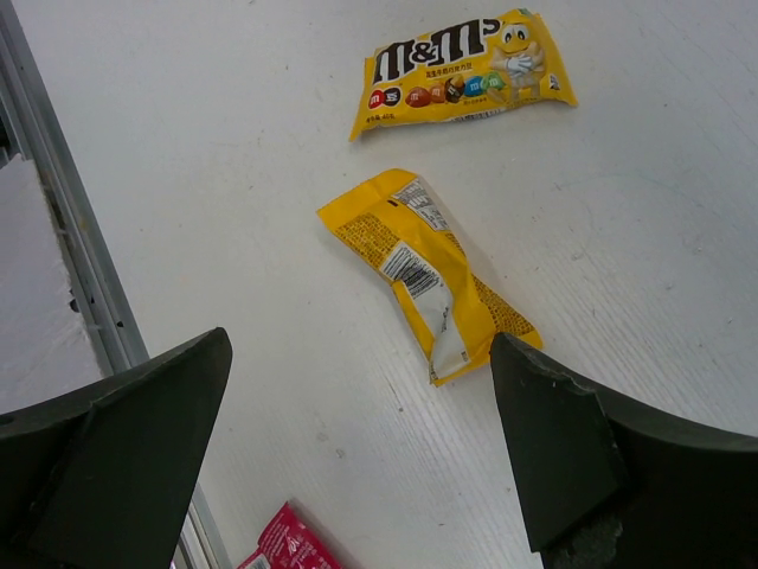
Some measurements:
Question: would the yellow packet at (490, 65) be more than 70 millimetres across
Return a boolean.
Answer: false

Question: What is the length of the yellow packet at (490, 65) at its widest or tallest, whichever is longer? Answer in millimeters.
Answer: approx. 115 millimetres

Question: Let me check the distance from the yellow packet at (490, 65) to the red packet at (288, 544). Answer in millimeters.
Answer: approx. 300 millimetres

